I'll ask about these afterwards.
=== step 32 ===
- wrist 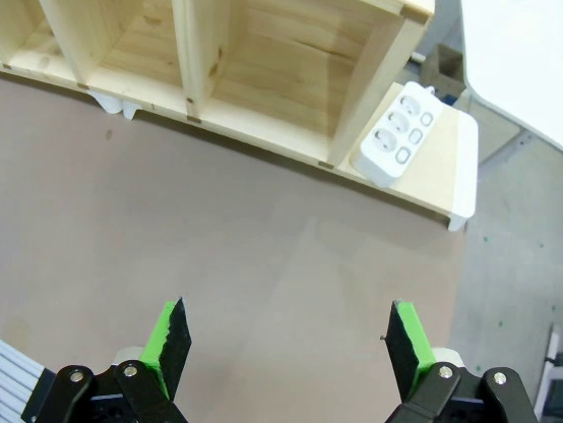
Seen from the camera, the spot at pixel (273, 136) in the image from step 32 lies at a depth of 48.2 cm.
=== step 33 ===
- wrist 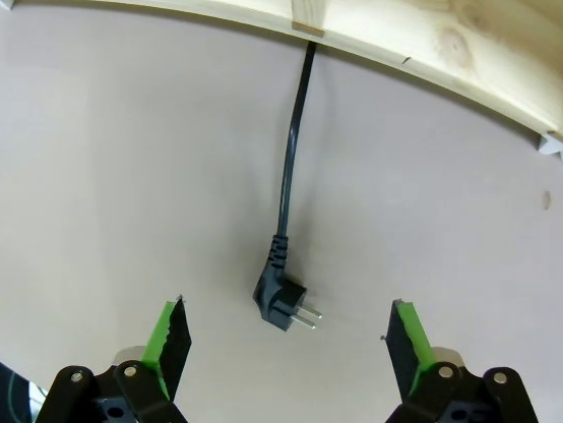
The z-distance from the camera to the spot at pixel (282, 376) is 29.7 cm.
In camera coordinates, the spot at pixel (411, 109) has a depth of 26.3 cm.
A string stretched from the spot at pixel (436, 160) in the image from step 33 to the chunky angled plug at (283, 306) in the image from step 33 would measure 16.1 cm.
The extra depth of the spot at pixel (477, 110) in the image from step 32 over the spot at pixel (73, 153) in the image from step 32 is 135.3 cm.
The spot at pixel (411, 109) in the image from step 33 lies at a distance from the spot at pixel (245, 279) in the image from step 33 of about 18.6 cm.
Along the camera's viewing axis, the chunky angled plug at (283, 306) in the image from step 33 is 25.7 cm out.
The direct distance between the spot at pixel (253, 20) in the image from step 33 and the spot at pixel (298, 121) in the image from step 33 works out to 7.4 cm.
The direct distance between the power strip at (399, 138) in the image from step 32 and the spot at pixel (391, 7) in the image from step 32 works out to 27.3 cm.
